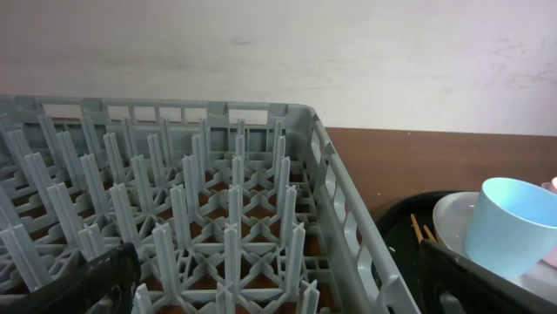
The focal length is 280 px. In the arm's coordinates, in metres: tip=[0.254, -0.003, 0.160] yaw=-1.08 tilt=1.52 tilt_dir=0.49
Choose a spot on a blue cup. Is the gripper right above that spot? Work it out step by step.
Blue cup: pixel (510, 228)
Where the gripper would land: below the picture
Gap right in the picture ~ 0.221 m
Gap up in the picture ~ 0.129 m
Picture right, in the arm's axes = (cos(yaw), sin(yaw)) = (cos(-1.08), sin(-1.08)) = (0.471, -0.882)
Picture up, in the arm's axes = (-sin(yaw), cos(yaw)) = (0.882, 0.471)
Move = gap right * picture right + gap up * picture up = 0.221 * (0.471, -0.882) + 0.129 * (0.882, 0.471) = (0.218, -0.134) m
Target = tip + move = (0.254, -0.003) + (0.218, -0.134) = (0.472, -0.137) m
Length of the move = sqrt(0.218**2 + (-0.134)**2) = 0.256 m
Lined up (within 0.02 m)? 0.256 >= 0.02, so no
